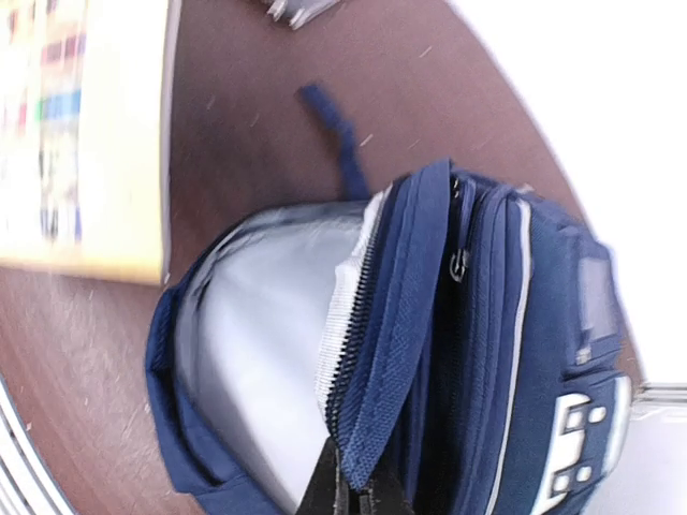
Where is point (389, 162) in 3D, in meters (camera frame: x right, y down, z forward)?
(0.041, -0.095, 0.366)

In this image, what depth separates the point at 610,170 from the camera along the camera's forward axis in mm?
422

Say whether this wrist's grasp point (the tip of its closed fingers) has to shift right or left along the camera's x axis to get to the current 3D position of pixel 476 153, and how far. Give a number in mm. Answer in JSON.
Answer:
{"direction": "right", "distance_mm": 151}

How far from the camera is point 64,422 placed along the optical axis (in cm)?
21.7

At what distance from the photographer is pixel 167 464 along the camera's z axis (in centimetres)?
22.9

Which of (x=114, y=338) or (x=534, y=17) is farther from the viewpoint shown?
(x=534, y=17)

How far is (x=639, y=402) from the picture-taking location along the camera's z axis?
455 millimetres

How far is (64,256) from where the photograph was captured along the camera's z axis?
0.119 metres

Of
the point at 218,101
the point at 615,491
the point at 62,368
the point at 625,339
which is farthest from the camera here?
the point at 625,339

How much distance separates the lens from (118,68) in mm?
103

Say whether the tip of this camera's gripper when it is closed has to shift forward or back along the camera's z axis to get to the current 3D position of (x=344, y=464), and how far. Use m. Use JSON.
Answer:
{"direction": "back", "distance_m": 0.021}

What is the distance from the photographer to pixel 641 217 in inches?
15.98

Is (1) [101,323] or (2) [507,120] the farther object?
(2) [507,120]

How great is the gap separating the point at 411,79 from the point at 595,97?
26.5 cm

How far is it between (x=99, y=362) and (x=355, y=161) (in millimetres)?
299

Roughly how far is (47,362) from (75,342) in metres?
0.034

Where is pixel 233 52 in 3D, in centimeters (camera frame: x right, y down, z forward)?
(-12.5, -21.9, 33.8)

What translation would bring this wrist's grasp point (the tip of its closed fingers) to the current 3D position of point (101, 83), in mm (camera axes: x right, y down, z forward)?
(-94, -119, 12)

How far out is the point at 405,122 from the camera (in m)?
0.385

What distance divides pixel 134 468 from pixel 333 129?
0.365m

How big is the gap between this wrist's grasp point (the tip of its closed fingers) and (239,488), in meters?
0.197

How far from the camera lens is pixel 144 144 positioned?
0.110 meters

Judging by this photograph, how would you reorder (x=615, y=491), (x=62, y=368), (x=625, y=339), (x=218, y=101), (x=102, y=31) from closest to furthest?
1. (x=102, y=31)
2. (x=62, y=368)
3. (x=218, y=101)
4. (x=615, y=491)
5. (x=625, y=339)

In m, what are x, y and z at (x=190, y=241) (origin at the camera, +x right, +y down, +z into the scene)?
(-0.133, -0.011, 0.287)

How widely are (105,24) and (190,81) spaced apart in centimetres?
24.4

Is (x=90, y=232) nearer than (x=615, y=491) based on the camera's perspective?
Yes

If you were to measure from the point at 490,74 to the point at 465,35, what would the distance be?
77 millimetres
